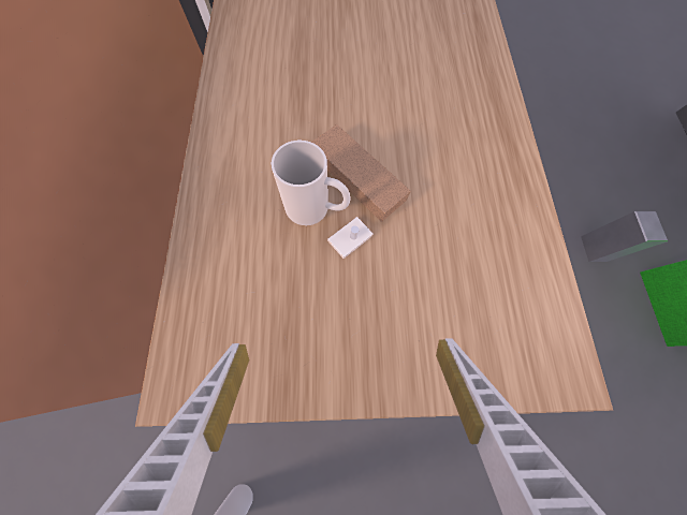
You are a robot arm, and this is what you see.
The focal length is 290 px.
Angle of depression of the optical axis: 71 degrees
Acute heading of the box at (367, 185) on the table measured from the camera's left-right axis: 47 degrees
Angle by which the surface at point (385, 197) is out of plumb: 90 degrees
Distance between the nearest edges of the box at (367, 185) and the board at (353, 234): 3 centimeters
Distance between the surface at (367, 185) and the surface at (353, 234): 9 centimeters
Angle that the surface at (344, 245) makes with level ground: 1 degree
